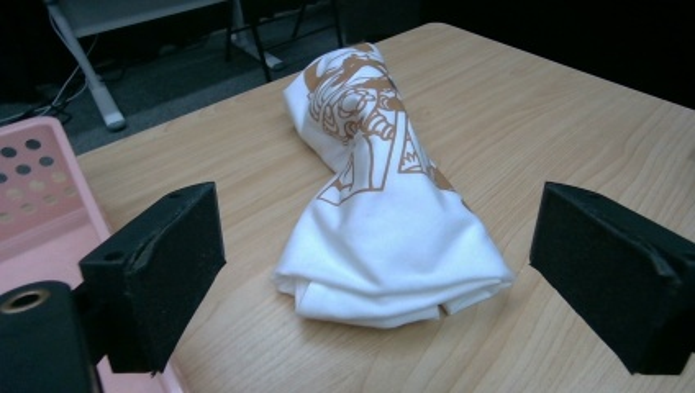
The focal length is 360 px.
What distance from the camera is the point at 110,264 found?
0.061 m

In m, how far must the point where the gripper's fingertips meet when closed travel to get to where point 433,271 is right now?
0.121

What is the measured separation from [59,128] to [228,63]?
1.762 meters

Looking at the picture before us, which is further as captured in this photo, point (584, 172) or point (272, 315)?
point (584, 172)

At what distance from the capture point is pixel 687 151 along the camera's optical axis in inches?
14.01

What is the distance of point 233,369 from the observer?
0.214 m

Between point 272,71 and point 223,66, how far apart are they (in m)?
0.295

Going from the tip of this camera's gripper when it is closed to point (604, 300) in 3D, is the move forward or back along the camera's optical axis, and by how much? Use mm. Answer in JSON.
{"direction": "back", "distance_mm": 40}

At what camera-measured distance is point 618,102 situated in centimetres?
42.1

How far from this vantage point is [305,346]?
0.224 m

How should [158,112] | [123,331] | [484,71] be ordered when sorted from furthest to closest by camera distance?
1. [158,112]
2. [484,71]
3. [123,331]

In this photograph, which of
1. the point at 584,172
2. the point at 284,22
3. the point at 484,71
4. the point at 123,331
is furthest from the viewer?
the point at 284,22

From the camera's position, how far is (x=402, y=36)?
22.07 inches

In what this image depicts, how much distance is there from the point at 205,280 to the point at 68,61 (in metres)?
2.179

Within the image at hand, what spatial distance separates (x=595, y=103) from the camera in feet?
1.377

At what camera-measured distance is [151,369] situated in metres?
0.067

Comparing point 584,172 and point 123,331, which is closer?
point 123,331

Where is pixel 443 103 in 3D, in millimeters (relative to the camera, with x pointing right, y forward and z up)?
(116, 420, 109)

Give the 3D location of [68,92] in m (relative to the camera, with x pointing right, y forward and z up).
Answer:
(-1.313, 1.662, 0.489)

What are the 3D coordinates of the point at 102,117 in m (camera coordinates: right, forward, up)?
(-1.049, 1.516, 0.340)

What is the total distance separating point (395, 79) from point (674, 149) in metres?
0.308

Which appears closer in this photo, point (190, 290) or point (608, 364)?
point (190, 290)

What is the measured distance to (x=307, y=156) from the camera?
1.166 feet

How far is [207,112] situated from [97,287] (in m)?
0.390

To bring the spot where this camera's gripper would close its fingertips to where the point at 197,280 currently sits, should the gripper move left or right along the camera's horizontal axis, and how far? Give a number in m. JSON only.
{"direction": "left", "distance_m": 0.046}

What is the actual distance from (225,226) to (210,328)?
3.43 inches

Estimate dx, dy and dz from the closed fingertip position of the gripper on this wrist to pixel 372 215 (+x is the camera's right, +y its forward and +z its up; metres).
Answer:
(0.007, 0.115, -0.006)
